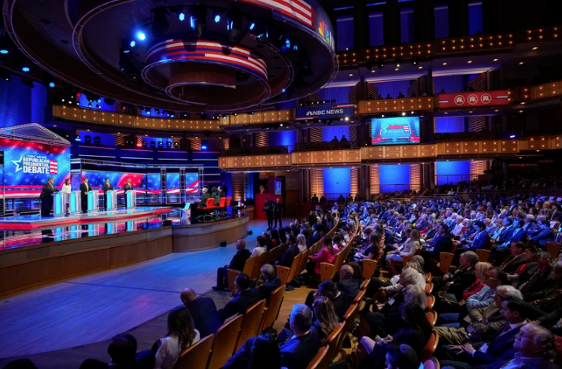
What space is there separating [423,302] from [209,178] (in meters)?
20.4

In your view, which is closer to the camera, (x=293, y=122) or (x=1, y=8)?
(x=1, y=8)

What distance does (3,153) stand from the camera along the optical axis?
36.1 ft

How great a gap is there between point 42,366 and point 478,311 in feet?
13.5

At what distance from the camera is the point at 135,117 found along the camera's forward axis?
64.0 feet

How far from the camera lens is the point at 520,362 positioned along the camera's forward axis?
2.03 m

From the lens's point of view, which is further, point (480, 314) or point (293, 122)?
point (293, 122)

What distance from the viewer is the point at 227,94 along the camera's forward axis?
11.2 m

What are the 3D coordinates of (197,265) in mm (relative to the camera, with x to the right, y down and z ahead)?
(-1871, 1827, 7668)

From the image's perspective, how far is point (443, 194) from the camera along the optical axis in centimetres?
1669

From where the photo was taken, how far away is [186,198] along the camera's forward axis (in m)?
19.8

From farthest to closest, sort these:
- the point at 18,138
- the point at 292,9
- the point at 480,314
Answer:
the point at 18,138 → the point at 292,9 → the point at 480,314

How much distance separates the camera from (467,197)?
15484mm

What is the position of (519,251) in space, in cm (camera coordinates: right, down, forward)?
(332, 93, 474)

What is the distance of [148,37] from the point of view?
752 centimetres

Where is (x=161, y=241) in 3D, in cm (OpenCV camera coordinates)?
(-303, 146, 865)

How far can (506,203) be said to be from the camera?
1216 cm

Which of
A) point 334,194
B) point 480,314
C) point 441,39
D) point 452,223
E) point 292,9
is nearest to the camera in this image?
point 480,314

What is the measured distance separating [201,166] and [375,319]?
18.7 meters

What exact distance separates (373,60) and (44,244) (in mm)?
16640

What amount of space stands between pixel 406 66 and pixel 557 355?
1852 centimetres

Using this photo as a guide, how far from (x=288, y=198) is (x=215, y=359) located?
62.6 feet

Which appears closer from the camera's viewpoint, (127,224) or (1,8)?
(1,8)
